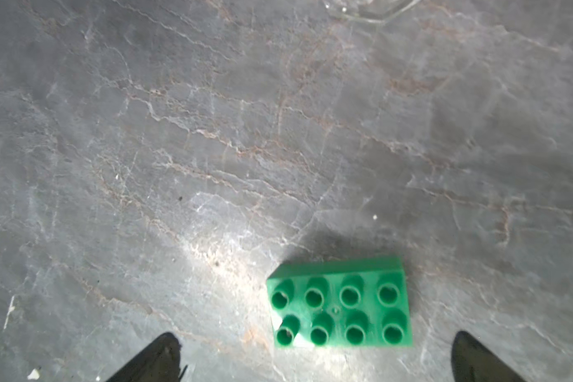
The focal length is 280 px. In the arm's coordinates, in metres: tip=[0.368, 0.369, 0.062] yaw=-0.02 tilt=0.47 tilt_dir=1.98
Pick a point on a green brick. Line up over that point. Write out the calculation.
Green brick: pixel (338, 303)
Where the gripper would land: (331, 304)
Error right in the picture ≈ 0.003 m
Error up in the picture ≈ 0.001 m
Picture right, in the arm's axes = (cos(yaw), sin(yaw)) = (cos(-0.02), sin(-0.02)) = (1.000, -0.020)
Picture up, in the arm's axes = (-sin(yaw), cos(yaw)) = (0.020, 1.000)
Move = error right × picture right + error up × picture up = 0.003 × (1.000, -0.020) + 0.001 × (0.020, 1.000) = (0.003, 0.001) m
Goal = tip + move = (0.368, 0.369) + (0.003, 0.001) = (0.371, 0.370) m
Distance to move = √(0.003² + 0.001²) = 0.003 m
Lined up before moving (within 0.02 m)? 0.003 < 0.02, so yes
